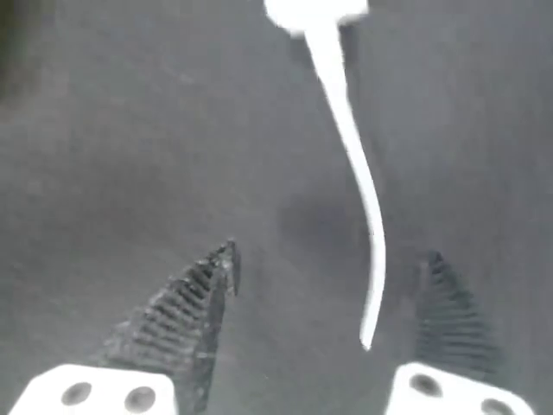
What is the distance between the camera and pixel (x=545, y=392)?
176 millimetres
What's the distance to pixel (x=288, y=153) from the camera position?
143 millimetres
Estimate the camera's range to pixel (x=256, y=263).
155 millimetres
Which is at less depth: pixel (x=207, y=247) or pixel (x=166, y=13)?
pixel (x=166, y=13)
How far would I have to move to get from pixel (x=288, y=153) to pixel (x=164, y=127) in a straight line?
45 millimetres
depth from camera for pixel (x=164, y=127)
139 millimetres
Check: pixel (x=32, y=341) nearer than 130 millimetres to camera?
no
